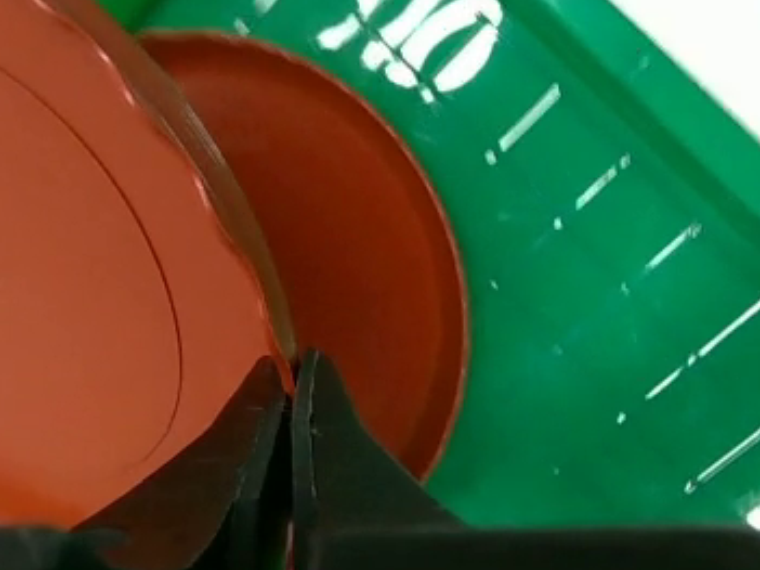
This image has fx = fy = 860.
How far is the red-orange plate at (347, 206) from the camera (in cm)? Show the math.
True span ≈ 12.8 cm
Opposite edges: (248, 39), (449, 427)
Span in the image = √((449 - 248)² + (427 - 39)²) = 437 px
Depth = focal length × true span / span in the image = 860 × 12.8 / 437 = 25.2 cm
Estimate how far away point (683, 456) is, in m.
0.245
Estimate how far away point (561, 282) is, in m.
0.249
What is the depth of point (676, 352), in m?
0.241
